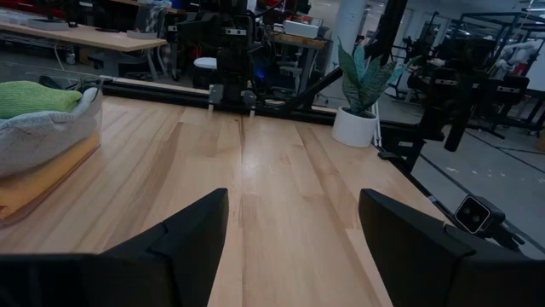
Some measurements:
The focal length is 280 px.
Q1. how far away is the green cloth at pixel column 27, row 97 from the camera in this shot
Tell me briefly.
A1. Around 337 mm.

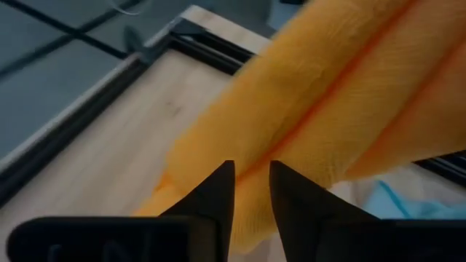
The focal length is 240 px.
Q2. how far away is the orange-yellow towel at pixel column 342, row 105 from the camera in this shot
Tell me briefly.
A2. Around 117 mm.

